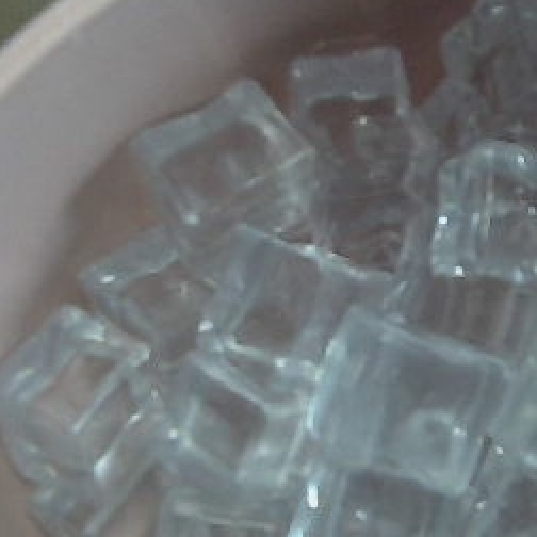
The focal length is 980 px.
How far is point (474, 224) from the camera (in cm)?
15.2
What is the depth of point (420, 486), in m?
0.16
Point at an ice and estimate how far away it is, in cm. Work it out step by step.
Pixel: (405, 401)
Opposite edges: (325, 379), (485, 432)
Size in the image = sqrt((485 - 325)^2 + (432 - 379)^2) = 169 px
Physical size ≈ 2.7 cm
Depth = focal length * physical size / size in the image = 980 * 2.7 / 169 = 15.7 cm
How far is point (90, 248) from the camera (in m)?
0.16
